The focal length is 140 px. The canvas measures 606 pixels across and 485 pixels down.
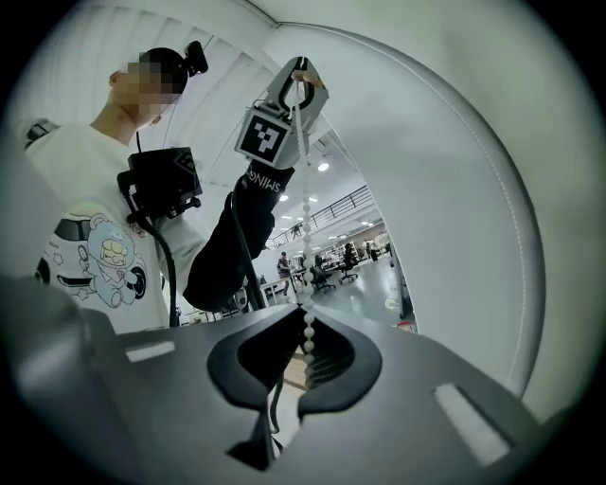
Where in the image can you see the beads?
(308, 290)

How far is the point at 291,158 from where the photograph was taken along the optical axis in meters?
0.167

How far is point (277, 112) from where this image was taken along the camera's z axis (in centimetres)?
13.4

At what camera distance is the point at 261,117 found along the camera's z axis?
0.129m

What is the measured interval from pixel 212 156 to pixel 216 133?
1.203 feet

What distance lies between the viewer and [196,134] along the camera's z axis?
1.155 metres

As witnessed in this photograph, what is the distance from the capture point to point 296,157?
0.170 metres

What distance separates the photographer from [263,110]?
0.130 metres

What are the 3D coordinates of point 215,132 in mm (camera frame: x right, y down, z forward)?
(-1005, -1188, 1247)

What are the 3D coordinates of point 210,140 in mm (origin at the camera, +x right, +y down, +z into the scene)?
(-1105, -1138, 1319)

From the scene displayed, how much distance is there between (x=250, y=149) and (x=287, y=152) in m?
0.044

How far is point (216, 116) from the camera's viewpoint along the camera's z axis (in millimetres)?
1085

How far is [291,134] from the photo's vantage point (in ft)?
0.465

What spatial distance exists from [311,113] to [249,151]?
0.086 metres
